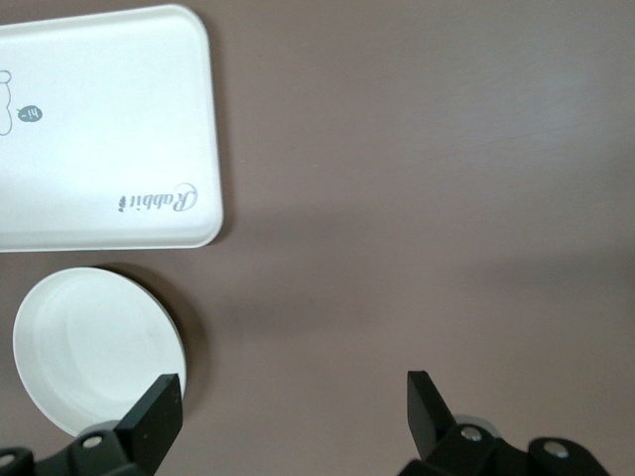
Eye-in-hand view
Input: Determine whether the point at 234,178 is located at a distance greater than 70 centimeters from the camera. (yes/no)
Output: No
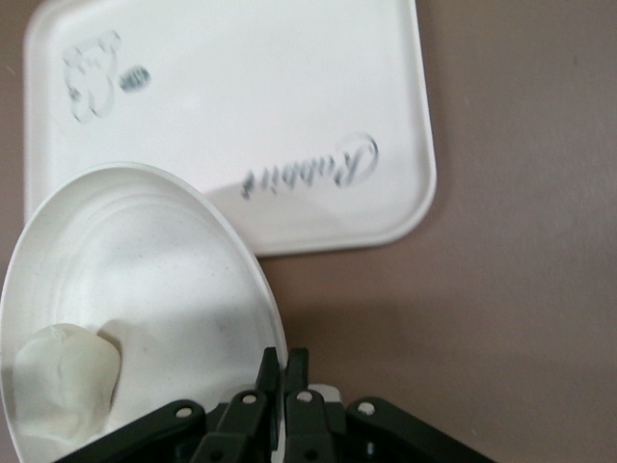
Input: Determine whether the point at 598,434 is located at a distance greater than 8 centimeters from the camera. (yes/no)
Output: Yes
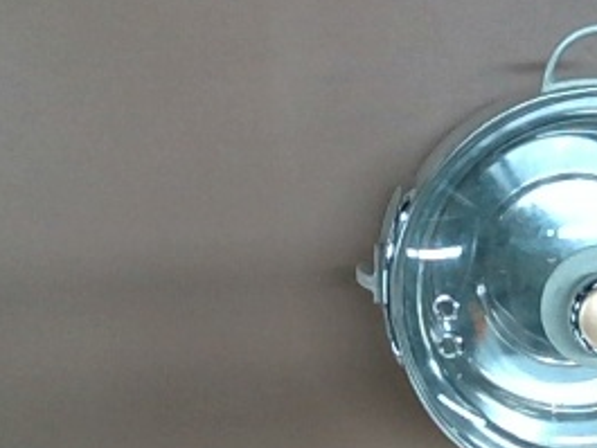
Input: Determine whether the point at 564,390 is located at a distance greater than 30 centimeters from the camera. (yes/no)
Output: Yes
